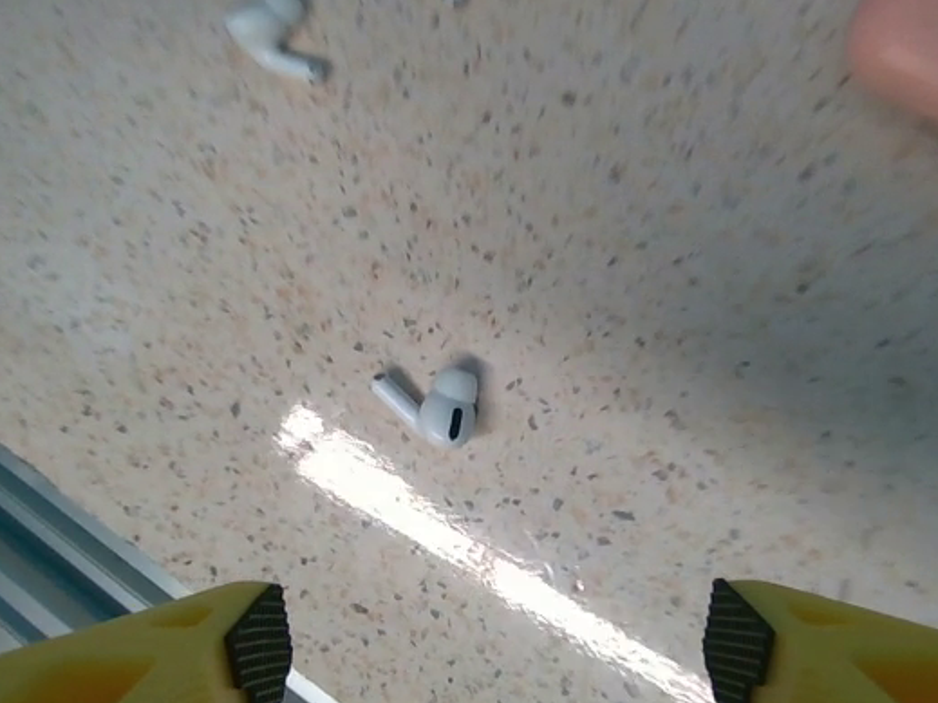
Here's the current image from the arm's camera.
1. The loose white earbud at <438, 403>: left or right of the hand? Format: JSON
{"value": "left"}
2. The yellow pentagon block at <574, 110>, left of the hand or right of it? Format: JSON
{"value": null}
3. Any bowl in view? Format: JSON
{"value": false}
